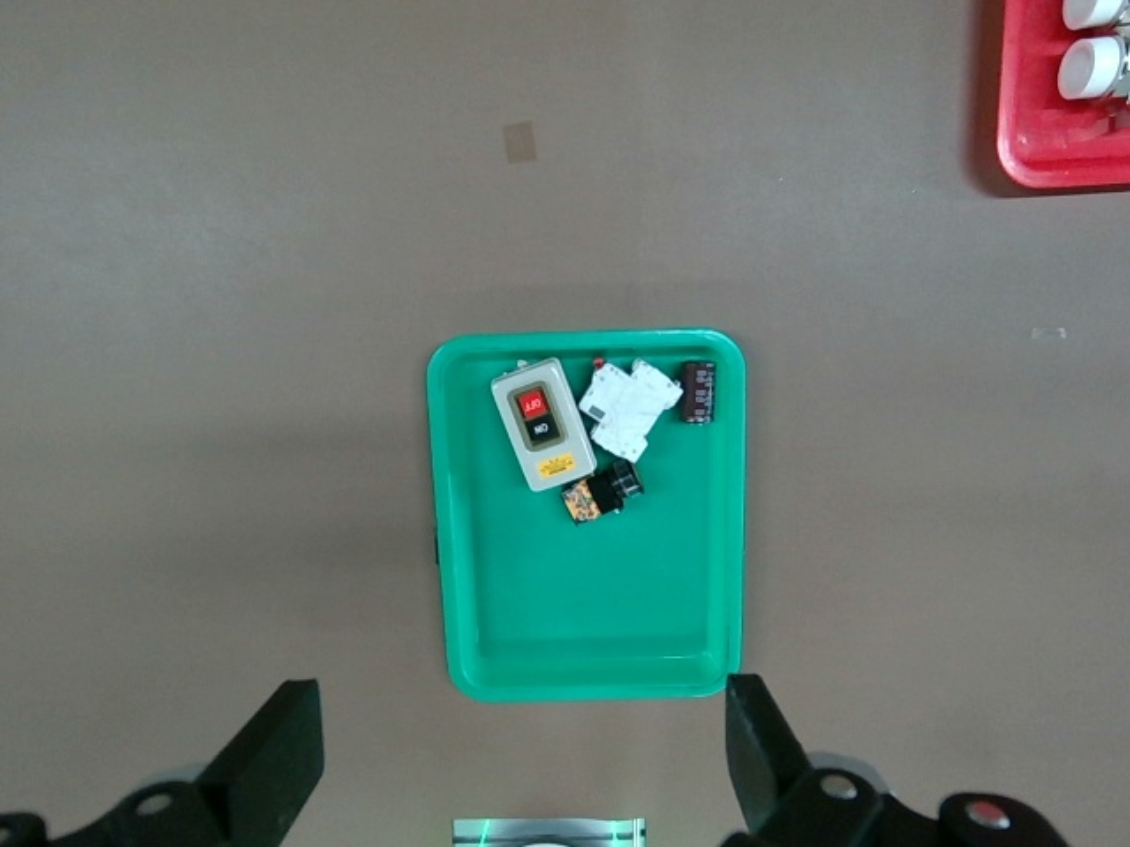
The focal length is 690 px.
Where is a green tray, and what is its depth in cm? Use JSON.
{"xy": [622, 604], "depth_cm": 62.7}
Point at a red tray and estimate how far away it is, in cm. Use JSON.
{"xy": [1056, 142], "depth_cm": 54.0}
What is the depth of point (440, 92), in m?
0.540
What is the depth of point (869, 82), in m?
0.535
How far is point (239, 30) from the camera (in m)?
0.532
